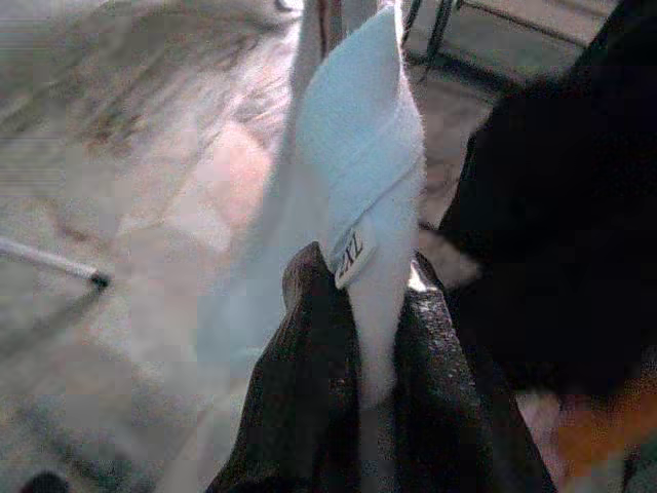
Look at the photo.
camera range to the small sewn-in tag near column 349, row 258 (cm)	6.5
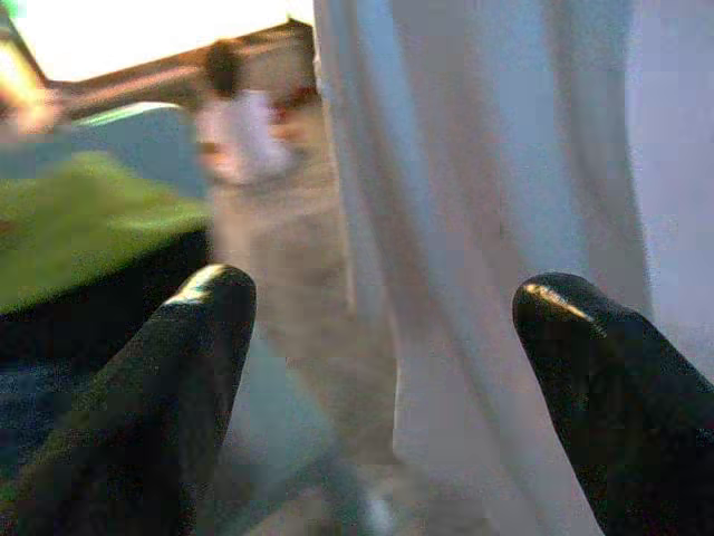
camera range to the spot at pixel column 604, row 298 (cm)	8.2
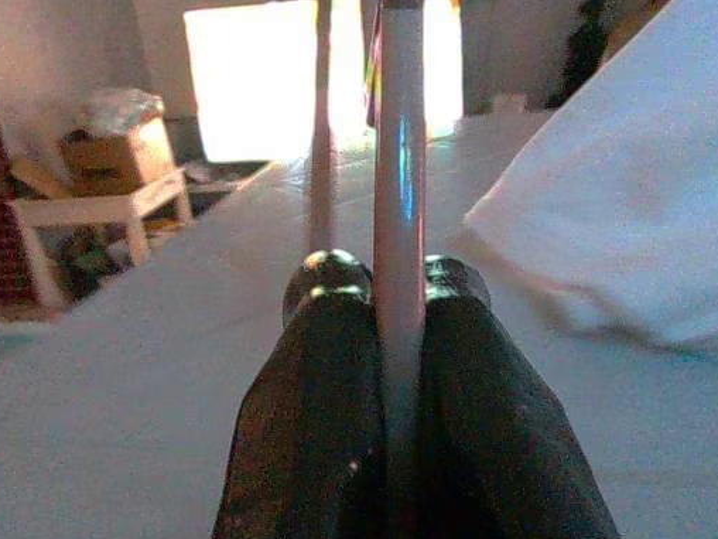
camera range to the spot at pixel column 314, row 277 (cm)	8.1
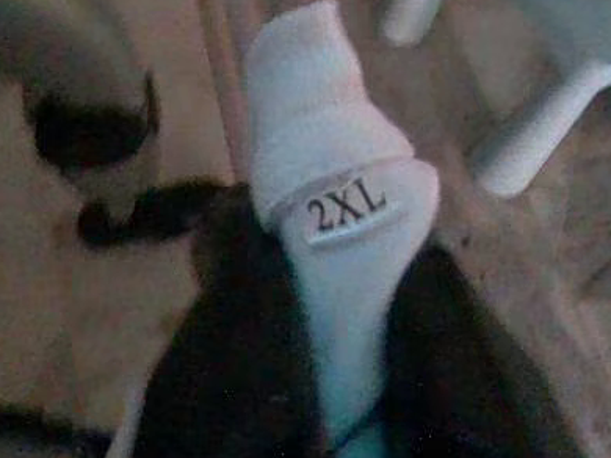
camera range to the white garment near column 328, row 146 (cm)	7.5
